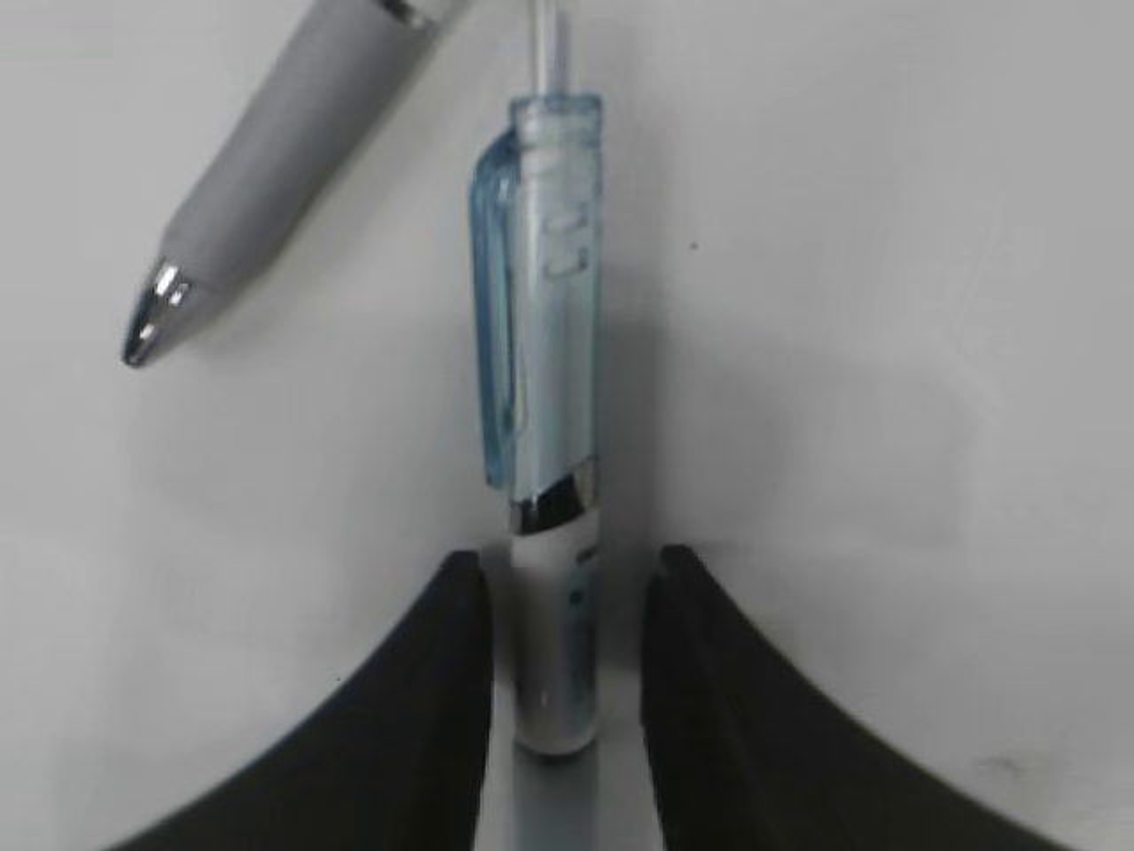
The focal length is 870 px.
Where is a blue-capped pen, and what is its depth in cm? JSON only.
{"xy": [541, 355], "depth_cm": 10.0}
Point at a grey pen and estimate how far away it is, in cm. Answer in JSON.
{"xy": [293, 149], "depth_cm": 10.0}
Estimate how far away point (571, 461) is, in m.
0.105
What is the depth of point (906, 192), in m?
0.106
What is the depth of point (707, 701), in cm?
8.1
